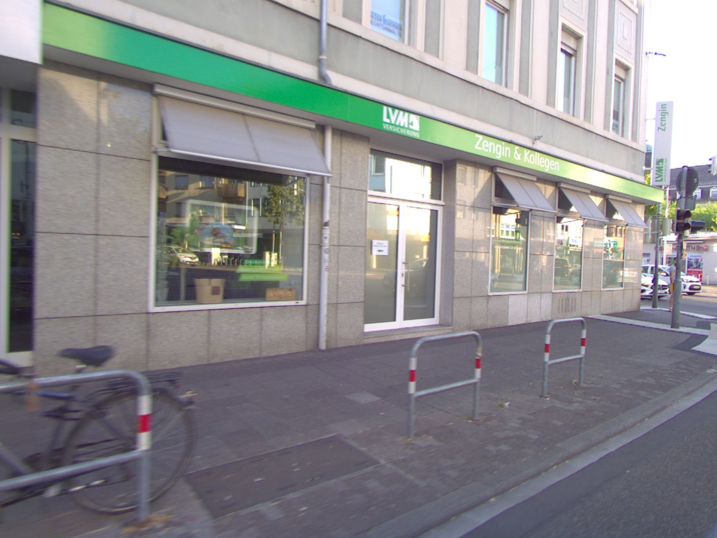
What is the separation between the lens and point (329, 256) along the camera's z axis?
7.10 m

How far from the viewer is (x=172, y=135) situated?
5.22 m

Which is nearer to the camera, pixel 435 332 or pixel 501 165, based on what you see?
pixel 435 332

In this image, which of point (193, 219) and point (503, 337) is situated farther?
point (503, 337)

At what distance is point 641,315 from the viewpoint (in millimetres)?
12223

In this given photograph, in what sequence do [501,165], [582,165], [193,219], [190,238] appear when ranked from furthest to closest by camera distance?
[582,165], [501,165], [193,219], [190,238]

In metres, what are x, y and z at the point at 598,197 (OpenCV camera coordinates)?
(6.46, -1.84, 12.19)

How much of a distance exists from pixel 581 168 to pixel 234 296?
853 cm

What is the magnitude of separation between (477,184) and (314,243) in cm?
396

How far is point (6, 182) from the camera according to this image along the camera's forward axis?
16.6 feet

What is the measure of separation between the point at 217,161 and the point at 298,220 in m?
1.54

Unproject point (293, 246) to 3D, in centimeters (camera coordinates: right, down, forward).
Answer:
(-99, -33, 723)

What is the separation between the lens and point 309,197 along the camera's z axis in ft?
22.5

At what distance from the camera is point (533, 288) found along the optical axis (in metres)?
10.5

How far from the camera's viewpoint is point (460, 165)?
28.9ft

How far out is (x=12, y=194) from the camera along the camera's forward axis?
507 cm

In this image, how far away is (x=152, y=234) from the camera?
18.4 ft

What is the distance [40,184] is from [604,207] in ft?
40.8

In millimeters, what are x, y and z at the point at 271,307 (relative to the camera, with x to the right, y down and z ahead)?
(-1215, 516, 6573)

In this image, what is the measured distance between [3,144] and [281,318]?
12.0ft

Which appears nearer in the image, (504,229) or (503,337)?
(503,337)

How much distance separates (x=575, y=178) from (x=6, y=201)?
34.7 ft

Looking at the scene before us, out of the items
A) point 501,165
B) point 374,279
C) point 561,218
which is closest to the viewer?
point 374,279
